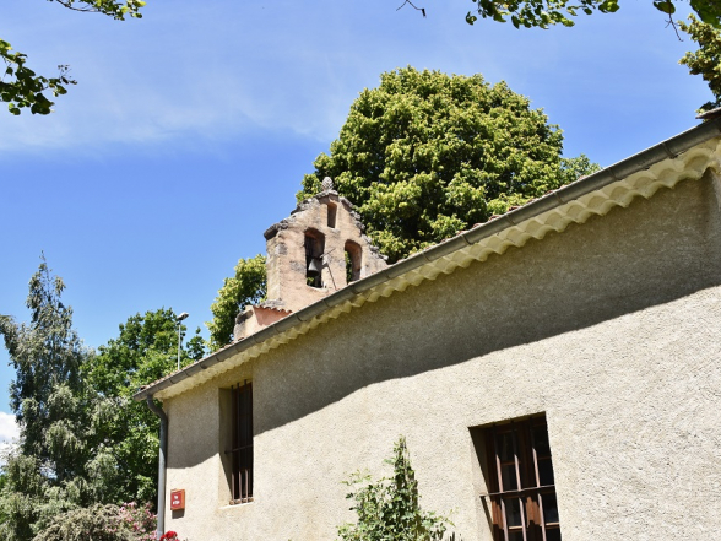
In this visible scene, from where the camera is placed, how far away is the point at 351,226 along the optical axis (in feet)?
48.2

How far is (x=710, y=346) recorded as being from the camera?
5.38 meters

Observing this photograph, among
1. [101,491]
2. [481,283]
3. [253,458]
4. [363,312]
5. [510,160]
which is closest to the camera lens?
[481,283]

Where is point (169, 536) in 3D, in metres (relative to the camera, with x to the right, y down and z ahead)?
(-2.72, 3.79, 10.58)

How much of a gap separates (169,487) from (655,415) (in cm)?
852

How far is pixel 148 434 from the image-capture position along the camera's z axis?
28255mm

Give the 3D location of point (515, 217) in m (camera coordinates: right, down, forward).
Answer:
(1.34, -0.46, 6.40)

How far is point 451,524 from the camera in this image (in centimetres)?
680

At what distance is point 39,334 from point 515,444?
2385 centimetres

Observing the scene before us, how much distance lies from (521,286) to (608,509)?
2.07 meters

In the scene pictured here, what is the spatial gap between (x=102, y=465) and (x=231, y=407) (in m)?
16.6

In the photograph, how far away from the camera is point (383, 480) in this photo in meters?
7.49

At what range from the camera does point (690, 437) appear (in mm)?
5336

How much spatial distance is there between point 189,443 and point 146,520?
848cm

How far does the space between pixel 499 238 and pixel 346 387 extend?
281cm

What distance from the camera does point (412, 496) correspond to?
7.19m

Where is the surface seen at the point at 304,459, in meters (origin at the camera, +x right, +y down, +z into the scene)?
(-0.67, 2.27, 8.93)

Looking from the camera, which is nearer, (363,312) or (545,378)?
(545,378)

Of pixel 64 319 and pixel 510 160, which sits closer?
pixel 510 160

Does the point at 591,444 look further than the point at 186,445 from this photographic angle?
No

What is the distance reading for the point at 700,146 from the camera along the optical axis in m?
5.41

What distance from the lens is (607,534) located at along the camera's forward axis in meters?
5.68

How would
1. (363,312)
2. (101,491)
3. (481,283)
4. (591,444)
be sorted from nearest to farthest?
(591,444)
(481,283)
(363,312)
(101,491)
